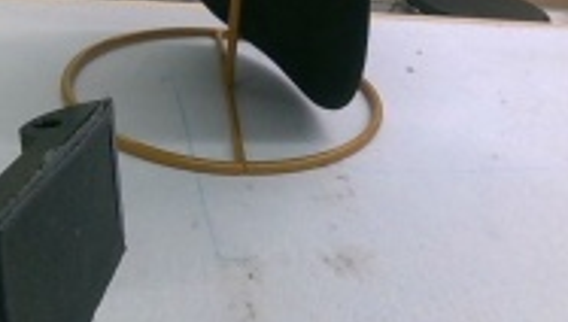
* **thin golden stand (x, y):** x=223, y=101
* **pixel x=457, y=25 camera range:** 485 millimeters
* **pixel x=390, y=74 z-depth:** 385 millimeters
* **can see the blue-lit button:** no
